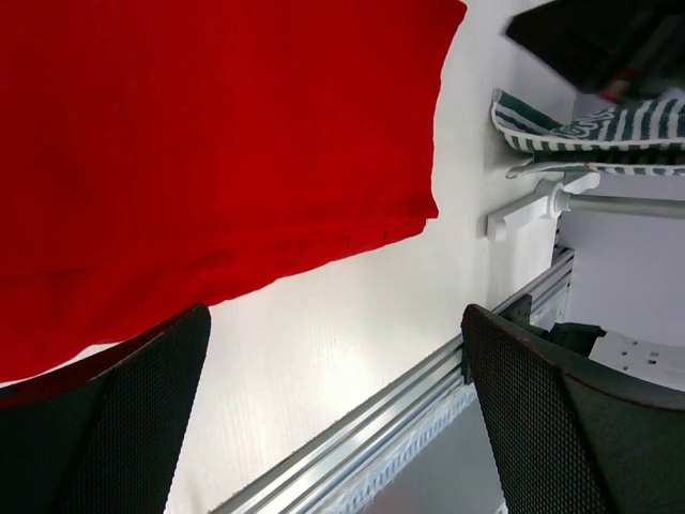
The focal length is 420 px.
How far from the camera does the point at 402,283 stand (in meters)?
0.428

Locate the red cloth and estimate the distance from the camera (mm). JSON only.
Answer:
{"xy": [214, 140], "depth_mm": 228}

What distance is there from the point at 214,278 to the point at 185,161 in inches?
2.86

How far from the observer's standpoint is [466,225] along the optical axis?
493 millimetres

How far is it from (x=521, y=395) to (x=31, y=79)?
21.4 cm

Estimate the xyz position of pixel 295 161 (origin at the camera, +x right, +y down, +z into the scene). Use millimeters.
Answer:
(-30, -62, 266)

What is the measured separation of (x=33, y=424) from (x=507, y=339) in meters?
0.103

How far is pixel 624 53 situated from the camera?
242mm

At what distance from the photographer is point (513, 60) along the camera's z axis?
48.6cm

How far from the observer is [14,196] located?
0.175m

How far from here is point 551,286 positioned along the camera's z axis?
0.767 meters

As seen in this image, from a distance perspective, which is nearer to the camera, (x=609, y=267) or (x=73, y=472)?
(x=73, y=472)

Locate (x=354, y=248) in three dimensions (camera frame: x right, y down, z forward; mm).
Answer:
(9, -8, 330)

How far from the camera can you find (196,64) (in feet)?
0.697

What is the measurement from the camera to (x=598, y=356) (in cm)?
50.2

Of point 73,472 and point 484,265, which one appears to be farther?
point 484,265

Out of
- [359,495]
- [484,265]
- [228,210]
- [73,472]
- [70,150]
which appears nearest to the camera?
[73,472]

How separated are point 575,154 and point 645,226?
399mm
